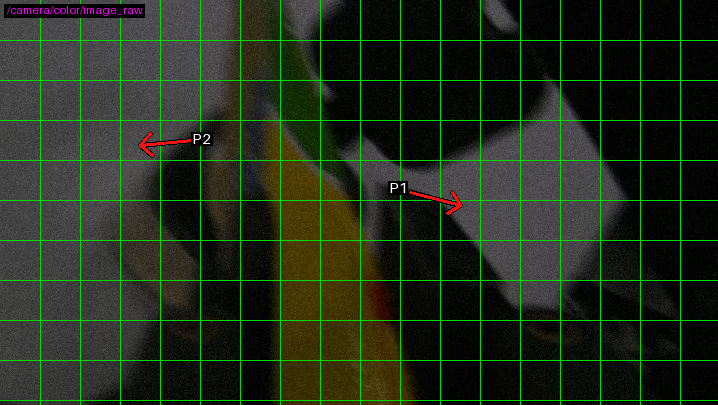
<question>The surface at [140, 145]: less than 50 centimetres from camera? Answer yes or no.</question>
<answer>Yes.</answer>
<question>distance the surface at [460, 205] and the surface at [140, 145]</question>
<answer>21.5 centimetres.</answer>
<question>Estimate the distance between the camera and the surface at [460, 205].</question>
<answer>40.3 centimetres.</answer>
